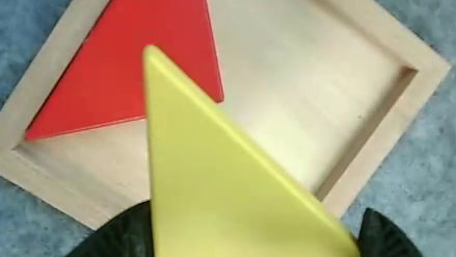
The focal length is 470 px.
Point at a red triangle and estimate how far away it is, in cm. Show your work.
Pixel: (159, 8)
Endpoints: (103, 13), (222, 90)
Span in the image = sqrt((222 - 103)**2 + (90 - 13)**2) = 142 px
True span ~ 4.6 cm
Distance from the camera = focal length * true span / span in the image = 470 * 4.6 / 142 = 15.2 cm
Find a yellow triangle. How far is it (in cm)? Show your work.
Pixel: (248, 246)
Endpoints: (152, 214), (318, 202)
Span in the image = sqrt((318 - 152)**2 + (214 - 202)**2) = 166 px
True span ~ 3.9 cm
Distance from the camera = focal length * true span / span in the image = 470 * 3.9 / 166 = 11.0 cm
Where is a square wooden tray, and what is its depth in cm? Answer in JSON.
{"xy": [327, 79], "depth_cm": 17.1}
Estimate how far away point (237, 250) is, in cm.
11.3
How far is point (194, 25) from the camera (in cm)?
15.3
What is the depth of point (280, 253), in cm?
11.2
